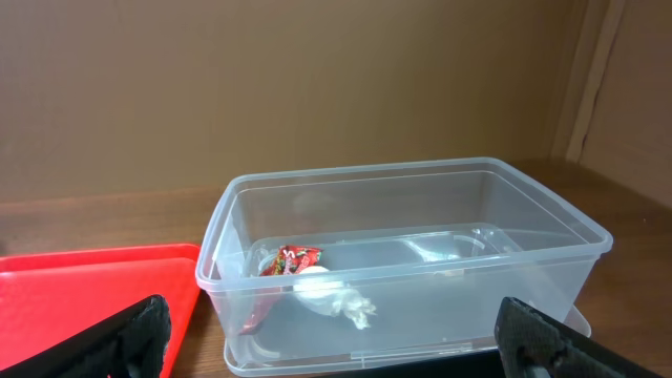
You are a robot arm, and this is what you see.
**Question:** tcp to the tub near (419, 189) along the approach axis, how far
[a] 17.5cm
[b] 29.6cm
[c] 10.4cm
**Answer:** b

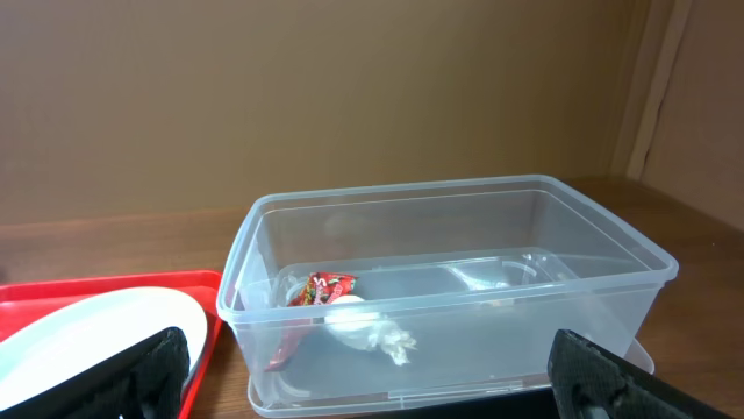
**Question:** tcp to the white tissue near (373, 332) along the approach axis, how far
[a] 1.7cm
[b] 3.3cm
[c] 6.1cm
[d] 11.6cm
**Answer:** d

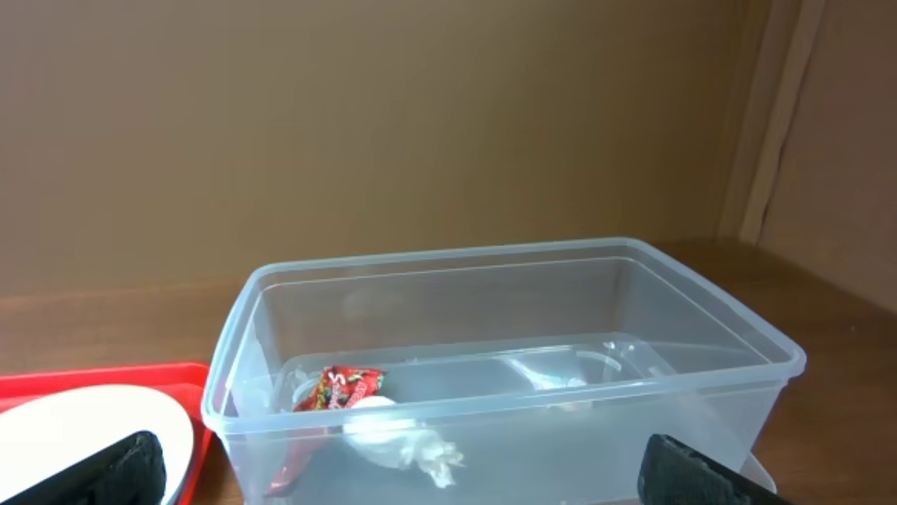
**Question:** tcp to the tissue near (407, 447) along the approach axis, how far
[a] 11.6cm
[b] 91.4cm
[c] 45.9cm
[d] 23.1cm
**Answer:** a

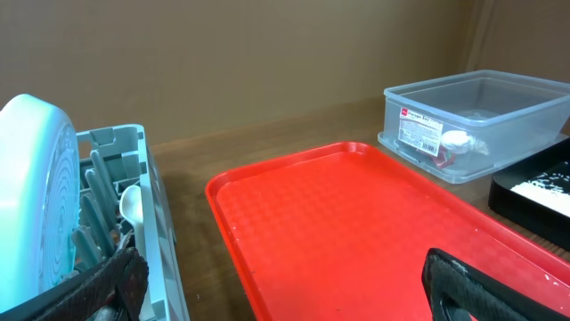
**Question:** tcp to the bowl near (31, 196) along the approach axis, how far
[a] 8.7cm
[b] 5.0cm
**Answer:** b

